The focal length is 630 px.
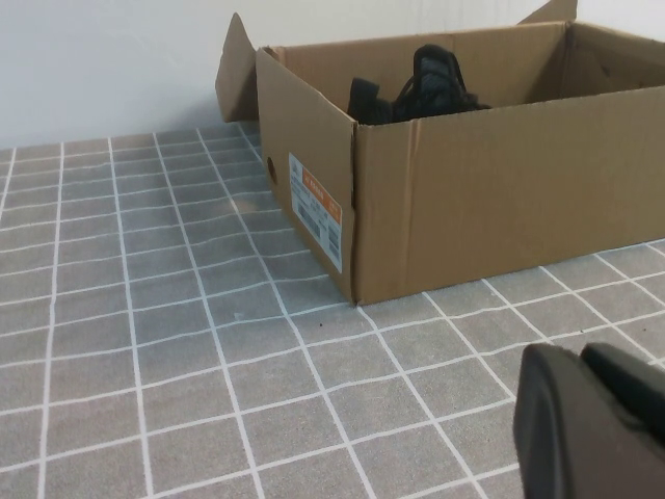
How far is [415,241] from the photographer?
0.406 m

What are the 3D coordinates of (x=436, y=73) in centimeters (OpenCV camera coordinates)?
(8.6, -15.2, 50.6)

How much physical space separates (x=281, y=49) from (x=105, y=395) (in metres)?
0.315

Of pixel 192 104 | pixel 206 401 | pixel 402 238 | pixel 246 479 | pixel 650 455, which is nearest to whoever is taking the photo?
pixel 650 455

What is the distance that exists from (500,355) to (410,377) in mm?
59

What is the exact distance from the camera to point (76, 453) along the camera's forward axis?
0.315 meters

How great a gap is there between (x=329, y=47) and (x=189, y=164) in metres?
0.195

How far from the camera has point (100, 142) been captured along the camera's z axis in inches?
26.98

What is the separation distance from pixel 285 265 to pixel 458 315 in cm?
13.4

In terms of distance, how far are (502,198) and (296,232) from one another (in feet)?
0.562

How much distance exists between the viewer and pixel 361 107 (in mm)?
489

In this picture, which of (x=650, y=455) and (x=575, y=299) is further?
(x=575, y=299)

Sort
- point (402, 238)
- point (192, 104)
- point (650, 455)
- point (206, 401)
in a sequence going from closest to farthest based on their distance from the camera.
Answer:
1. point (650, 455)
2. point (206, 401)
3. point (402, 238)
4. point (192, 104)

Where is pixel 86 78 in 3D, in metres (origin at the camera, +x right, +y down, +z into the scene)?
(-0.254, -0.194, 0.668)

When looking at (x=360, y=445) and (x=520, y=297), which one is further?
(x=520, y=297)

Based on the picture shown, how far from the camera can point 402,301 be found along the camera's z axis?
16.72 inches

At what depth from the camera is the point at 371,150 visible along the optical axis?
361 mm

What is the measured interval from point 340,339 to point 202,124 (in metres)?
0.430

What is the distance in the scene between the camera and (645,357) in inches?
14.85

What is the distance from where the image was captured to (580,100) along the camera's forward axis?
391 millimetres

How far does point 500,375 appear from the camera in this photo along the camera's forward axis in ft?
1.191

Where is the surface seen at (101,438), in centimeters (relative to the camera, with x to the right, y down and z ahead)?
(-11.6, 8.9, 32.4)

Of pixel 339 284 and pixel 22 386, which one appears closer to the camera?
pixel 22 386
